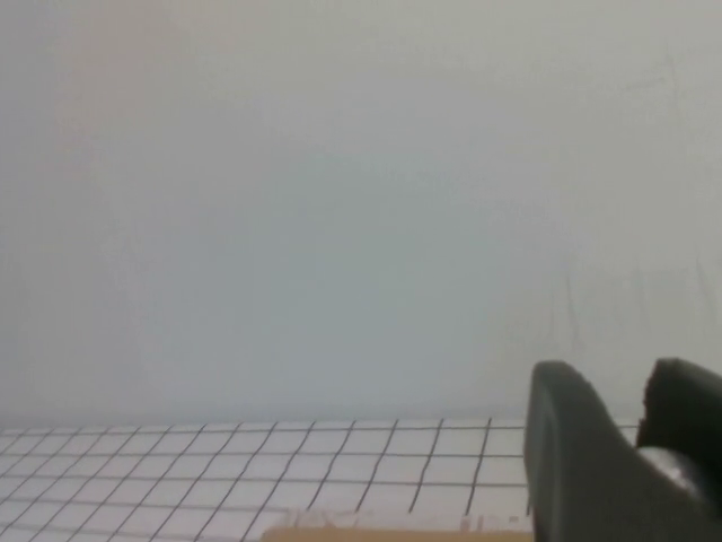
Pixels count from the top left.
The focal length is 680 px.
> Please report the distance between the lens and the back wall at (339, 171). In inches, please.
25 inches
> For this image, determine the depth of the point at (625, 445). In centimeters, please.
8 centimeters
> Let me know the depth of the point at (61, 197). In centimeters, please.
76 centimeters
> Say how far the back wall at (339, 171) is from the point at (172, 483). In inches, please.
14 inches
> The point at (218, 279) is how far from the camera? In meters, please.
0.73 meters
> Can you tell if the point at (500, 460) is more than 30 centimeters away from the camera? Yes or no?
yes
